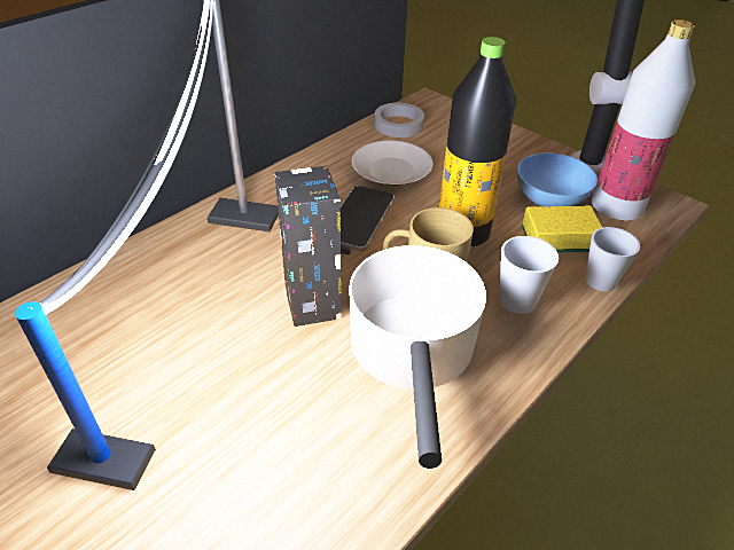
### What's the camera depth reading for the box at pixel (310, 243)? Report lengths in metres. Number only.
0.757

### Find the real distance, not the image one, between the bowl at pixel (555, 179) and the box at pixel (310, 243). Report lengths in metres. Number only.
0.554

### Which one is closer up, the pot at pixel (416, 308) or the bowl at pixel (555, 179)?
pot

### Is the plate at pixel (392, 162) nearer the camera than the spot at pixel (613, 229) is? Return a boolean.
false

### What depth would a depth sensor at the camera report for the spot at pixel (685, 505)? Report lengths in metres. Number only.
1.308

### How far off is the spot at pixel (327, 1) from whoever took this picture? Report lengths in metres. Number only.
1.155

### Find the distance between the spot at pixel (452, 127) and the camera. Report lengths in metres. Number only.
0.874

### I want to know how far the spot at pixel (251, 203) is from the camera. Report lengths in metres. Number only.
1.031

